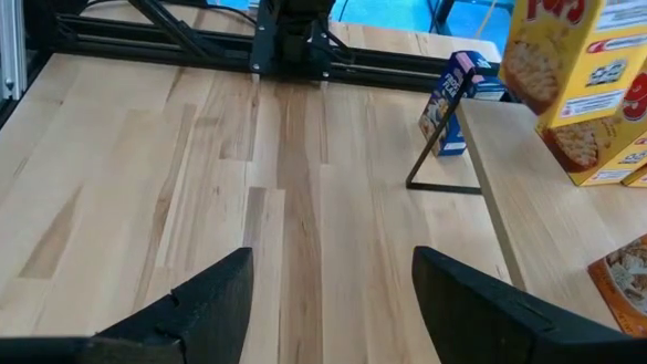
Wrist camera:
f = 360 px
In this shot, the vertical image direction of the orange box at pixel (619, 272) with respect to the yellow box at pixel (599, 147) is down.
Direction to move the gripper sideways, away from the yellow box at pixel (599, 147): left.
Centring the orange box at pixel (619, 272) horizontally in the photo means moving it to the left.
